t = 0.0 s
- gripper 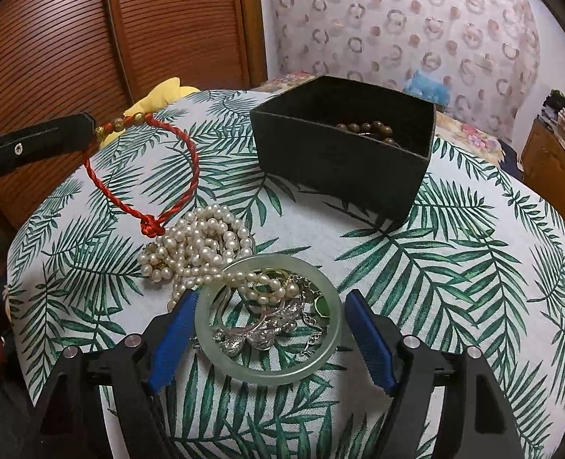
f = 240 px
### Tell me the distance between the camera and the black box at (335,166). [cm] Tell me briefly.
About 15 centimetres.

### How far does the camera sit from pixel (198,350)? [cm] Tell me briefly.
It's 11 centimetres away.

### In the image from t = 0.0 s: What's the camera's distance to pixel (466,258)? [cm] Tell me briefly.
About 13 centimetres from the camera.

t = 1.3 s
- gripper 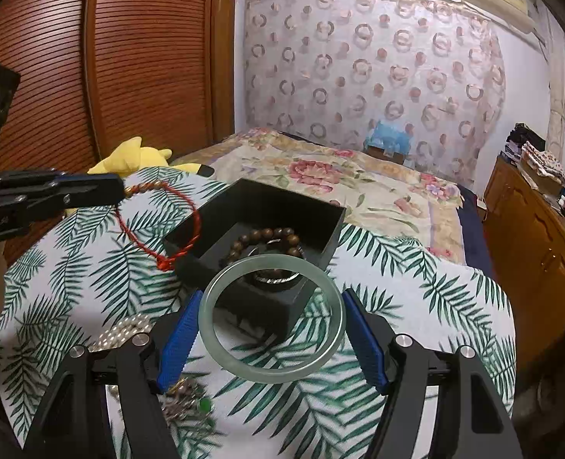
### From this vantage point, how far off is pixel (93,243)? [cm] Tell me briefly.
I'd say 26 centimetres.

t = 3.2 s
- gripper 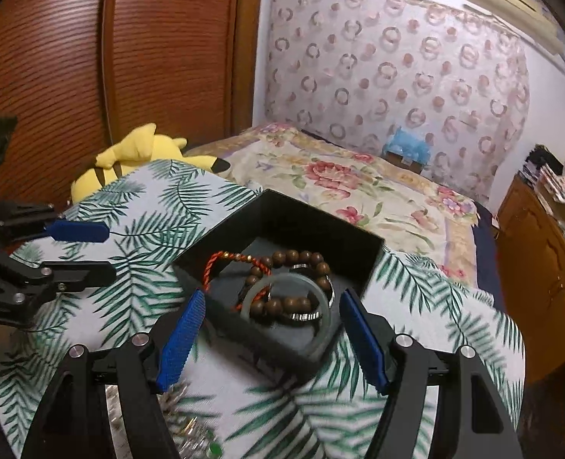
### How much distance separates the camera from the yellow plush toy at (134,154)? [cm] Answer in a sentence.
The camera is 57 centimetres from the yellow plush toy at (134,154).

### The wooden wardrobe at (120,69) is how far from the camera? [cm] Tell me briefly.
Maybe 59 centimetres.

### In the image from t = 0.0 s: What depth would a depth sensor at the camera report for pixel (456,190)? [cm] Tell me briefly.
About 18 centimetres.

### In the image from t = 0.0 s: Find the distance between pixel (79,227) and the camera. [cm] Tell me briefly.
Around 18 centimetres.

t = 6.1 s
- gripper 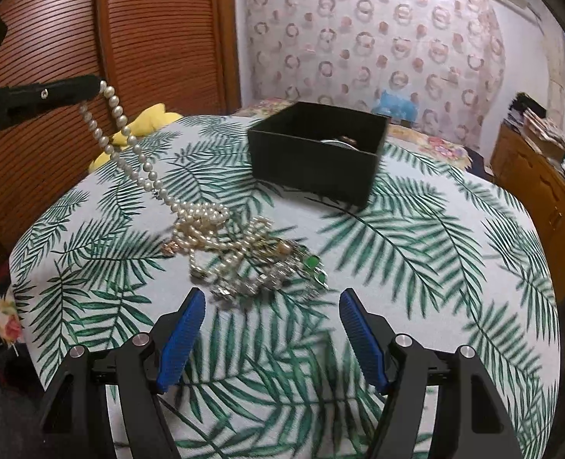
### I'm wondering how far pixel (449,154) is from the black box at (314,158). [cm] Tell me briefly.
Approximately 123 centimetres.

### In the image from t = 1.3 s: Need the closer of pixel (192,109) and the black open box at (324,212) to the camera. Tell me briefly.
It's the black open box at (324,212).

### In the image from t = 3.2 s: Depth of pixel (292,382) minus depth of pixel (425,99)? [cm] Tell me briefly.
I'd say -123 centimetres.

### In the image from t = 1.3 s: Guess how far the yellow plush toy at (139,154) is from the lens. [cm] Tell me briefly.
Close to 63 centimetres.

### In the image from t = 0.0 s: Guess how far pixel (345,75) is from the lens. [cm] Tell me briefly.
Estimated at 169 centimetres.

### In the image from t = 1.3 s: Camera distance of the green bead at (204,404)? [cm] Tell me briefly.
Looks like 13 centimetres.

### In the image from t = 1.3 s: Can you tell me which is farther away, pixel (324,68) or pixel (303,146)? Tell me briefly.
Pixel (324,68) is deeper.

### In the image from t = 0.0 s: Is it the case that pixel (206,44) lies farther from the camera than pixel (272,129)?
Yes.

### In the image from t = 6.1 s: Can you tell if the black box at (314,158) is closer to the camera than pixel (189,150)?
Yes.

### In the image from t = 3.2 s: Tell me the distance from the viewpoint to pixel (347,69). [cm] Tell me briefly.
156 centimetres, roughly.

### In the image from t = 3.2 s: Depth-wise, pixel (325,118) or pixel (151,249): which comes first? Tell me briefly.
Closer: pixel (151,249)

